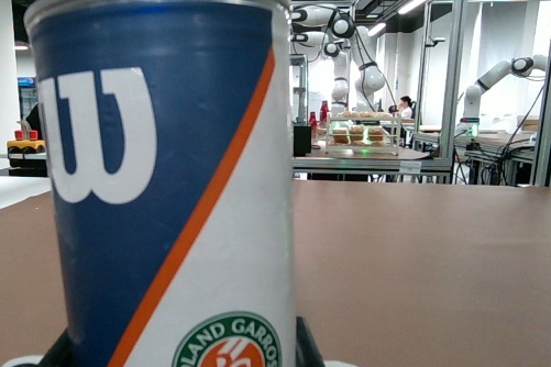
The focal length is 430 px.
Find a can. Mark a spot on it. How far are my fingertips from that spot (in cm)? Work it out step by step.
Where the fingertips would meet: at (191, 348), depth ≈ 16.4 cm
Can: at (162, 67), depth ≈ 9.2 cm
Ahead = object depth − fingertip depth = 9.2 − 16.4 = -7.2 cm
Right of the fingertips ≈ -0.2 cm
Down from the fingertips ≈ -8.8 cm
Straight-line distance = √(ahead² + right² + down²) = √((-7.2)² + (-0.2)² + (-8.8)²) = 11.4 cm
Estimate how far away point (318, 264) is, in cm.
52.9
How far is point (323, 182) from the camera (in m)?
1.124
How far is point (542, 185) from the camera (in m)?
1.100
